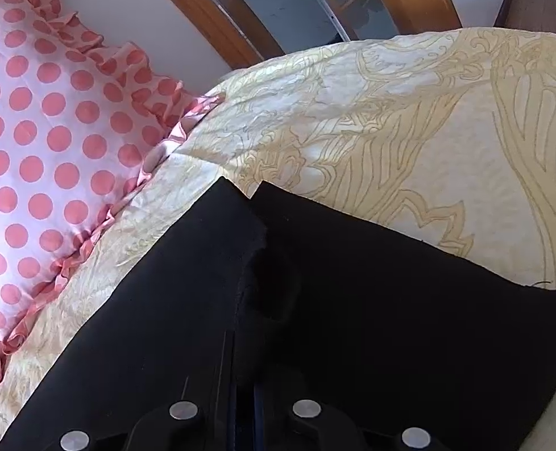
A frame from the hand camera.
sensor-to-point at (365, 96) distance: 22.4 centimetres
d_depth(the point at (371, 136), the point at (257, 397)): 10.9 centimetres
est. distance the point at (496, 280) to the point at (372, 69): 19.5 centimetres
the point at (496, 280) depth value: 10.1 centimetres
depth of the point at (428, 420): 8.6 centimetres
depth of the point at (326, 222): 16.0 centimetres
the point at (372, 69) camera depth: 24.1 centimetres
